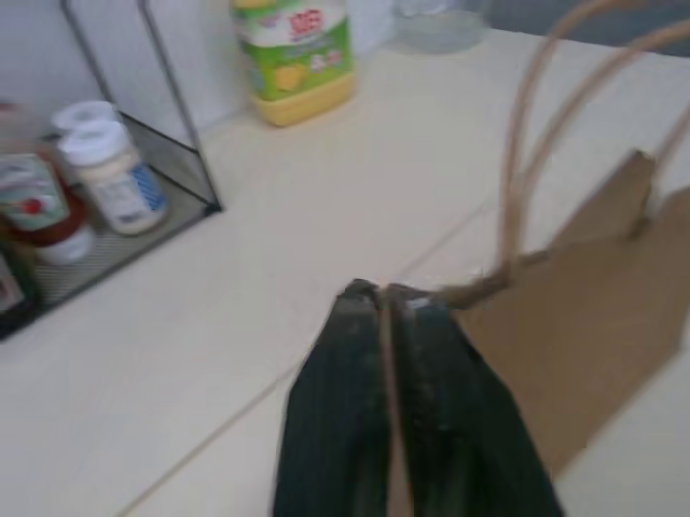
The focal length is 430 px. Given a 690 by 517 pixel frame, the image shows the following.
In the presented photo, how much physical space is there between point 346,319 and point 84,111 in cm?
45.1

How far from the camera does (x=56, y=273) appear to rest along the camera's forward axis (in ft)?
1.32

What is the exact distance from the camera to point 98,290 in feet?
1.25

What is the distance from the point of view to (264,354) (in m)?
0.31

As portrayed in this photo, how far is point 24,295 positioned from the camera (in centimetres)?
34.4

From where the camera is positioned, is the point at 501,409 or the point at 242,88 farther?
the point at 242,88

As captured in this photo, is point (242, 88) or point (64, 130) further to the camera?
point (242, 88)

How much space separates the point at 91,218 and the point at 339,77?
345mm

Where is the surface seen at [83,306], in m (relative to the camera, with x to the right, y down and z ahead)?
(-0.228, 0.041, 0.368)

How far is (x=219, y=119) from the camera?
601mm

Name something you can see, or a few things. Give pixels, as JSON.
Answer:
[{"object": "bag", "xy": [588, 290]}]

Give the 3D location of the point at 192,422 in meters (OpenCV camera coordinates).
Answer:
(-0.101, 0.107, 0.278)

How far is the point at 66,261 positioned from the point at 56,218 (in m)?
0.05

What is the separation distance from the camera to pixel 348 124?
21.67 inches

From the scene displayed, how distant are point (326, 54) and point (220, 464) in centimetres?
47.0

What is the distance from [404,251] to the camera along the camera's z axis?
36.8 centimetres

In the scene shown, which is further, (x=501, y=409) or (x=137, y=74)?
(x=137, y=74)

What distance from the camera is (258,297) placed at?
35.1 centimetres
